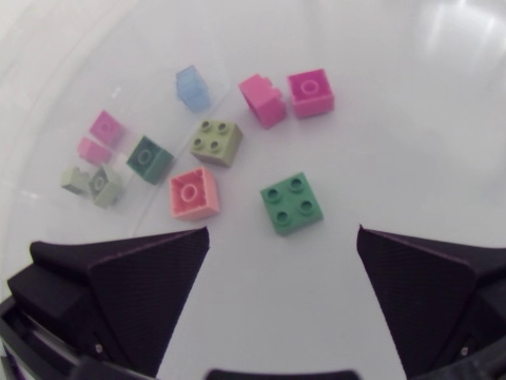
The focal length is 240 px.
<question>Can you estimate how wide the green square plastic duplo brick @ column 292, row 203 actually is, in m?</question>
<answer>roughly 0.030 m</answer>
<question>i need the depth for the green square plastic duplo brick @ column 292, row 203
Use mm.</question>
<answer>It's 149 mm away.</answer>
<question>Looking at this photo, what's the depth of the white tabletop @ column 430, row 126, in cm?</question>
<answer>About 16.8 cm from the camera.</answer>
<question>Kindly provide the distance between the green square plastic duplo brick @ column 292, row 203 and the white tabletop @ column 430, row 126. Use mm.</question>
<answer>It comes to 131 mm.</answer>
